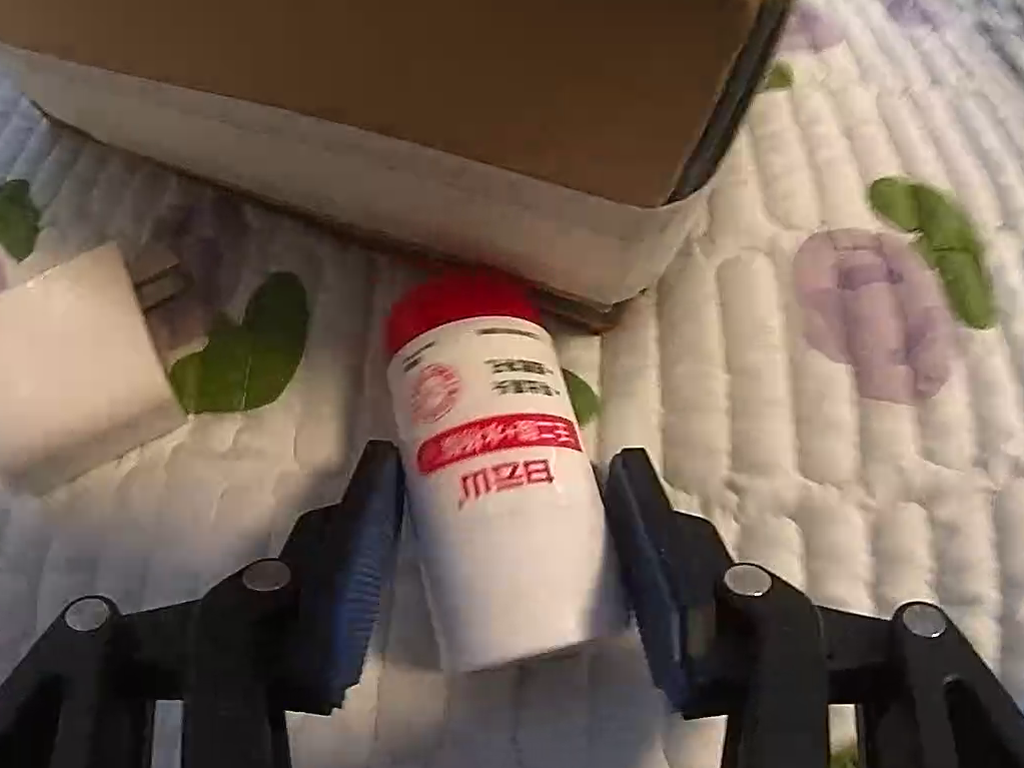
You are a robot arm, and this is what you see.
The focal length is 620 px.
To widen the gap between the red-capped white bottle at (521, 574) and the white plug-in charger at (70, 385), which way in the picture should the red-capped white bottle at (521, 574) be slid, left or right?
(A) right
(B) left
=> (A)
Suppose the image were accidentally flipped horizontally. Would the white plug-in charger at (70, 385) then show up to the left or right of the red-capped white bottle at (521, 574)?
(A) right
(B) left
=> (A)
